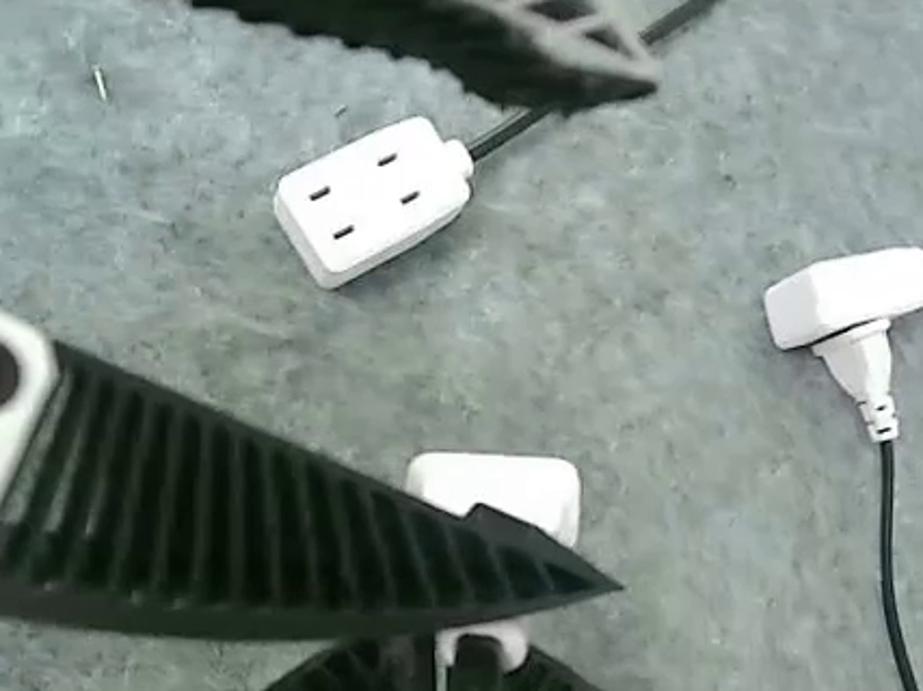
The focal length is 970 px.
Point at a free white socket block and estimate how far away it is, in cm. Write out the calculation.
Location: (375, 197)
Opposite edges: (293, 241), (465, 151)
Span in pixels = √((465 − 293)² + (241 − 151)²) = 194 px
Physical span ≈ 5.7 cm
Depth = focal length × physical span ÷ span in pixels = 970 × 5.7 ÷ 194 = 28.5 cm
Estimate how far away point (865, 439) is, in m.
0.331
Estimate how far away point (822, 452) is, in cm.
32.6
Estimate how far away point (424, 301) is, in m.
0.289
